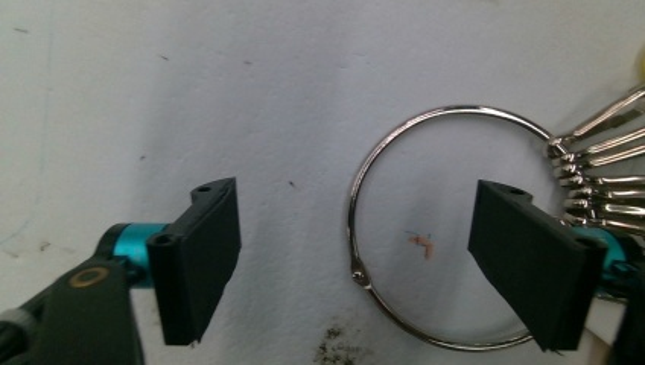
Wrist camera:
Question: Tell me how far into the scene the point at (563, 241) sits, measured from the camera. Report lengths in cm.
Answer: Approximately 6.5 cm.

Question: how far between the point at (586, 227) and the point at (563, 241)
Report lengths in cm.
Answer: About 6.5 cm.

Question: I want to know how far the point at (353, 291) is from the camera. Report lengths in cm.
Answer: It's about 12.9 cm away.

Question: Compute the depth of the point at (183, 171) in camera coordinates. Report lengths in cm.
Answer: 12.7 cm.

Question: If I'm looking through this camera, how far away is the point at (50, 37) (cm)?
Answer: About 12.3 cm.

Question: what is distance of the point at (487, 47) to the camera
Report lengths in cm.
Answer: Approximately 11.6 cm.

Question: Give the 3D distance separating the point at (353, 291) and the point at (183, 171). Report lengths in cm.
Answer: roughly 8.1 cm

